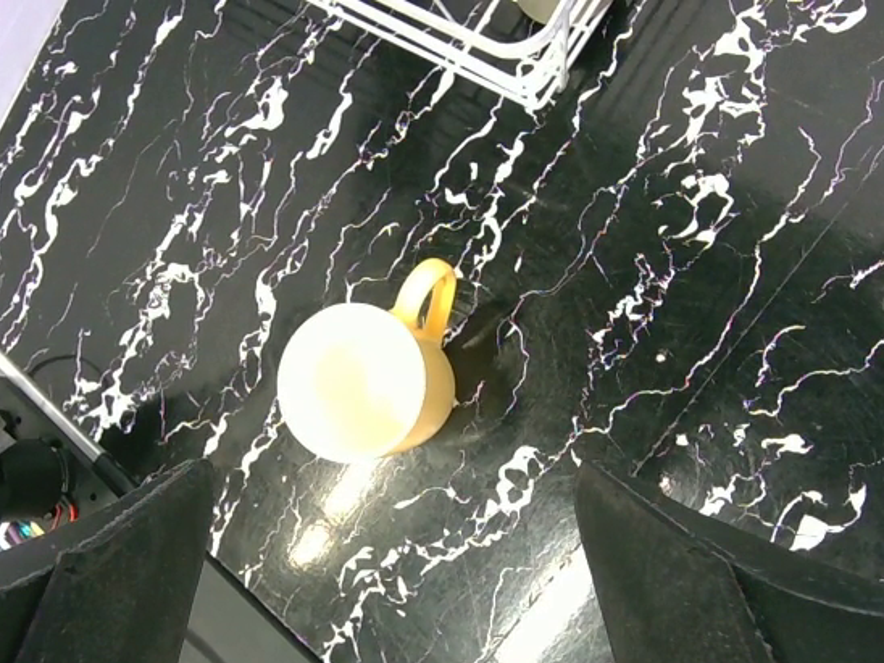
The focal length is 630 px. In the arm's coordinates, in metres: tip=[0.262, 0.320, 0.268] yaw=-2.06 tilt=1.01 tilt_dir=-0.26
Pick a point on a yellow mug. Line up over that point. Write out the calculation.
Yellow mug: at (366, 378)
Going straight down, the gripper lands at: (538, 463)
Gap right in the image: about -0.071 m
Gap up in the image: about 0.044 m
Image right, in the arm's axes = (cos(yaw), sin(yaw)) = (cos(-2.06), sin(-2.06)) = (-0.470, -0.883)
Image up, in the arm's axes = (-sin(yaw), cos(yaw)) = (0.883, -0.470)
Move = gap right * image right + gap up * image up = -0.071 * (-0.470, -0.883) + 0.044 * (0.883, -0.470) = (0.072, 0.042) m
New position = tip + move = (0.262, 0.320) + (0.072, 0.042) = (0.334, 0.362) m
Distance to move = sqrt(0.072^2 + 0.042^2) = 0.083 m
Lined up already (within 0.02 m)? 0.083 >= 0.02, so no
